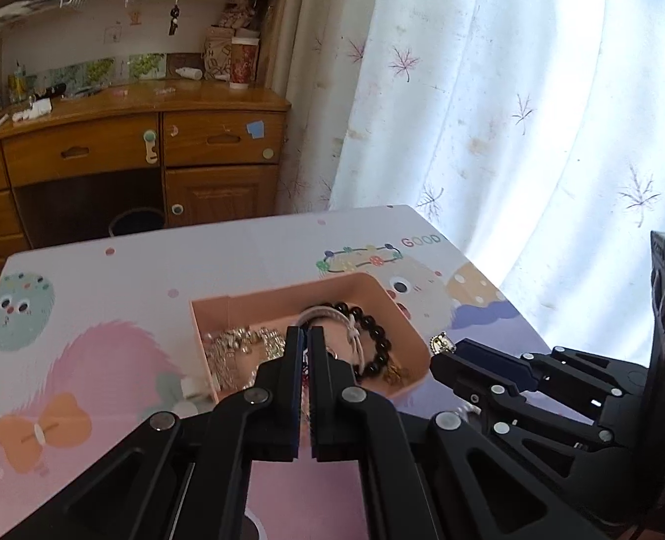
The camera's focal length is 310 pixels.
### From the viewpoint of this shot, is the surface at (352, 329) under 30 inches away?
yes

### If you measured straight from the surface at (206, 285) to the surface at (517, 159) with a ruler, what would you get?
17.3 inches

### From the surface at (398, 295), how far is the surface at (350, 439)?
12.0 inches

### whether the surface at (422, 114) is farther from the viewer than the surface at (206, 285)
yes

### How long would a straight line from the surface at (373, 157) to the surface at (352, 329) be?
15.3 inches

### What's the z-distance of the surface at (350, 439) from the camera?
2.7 inches

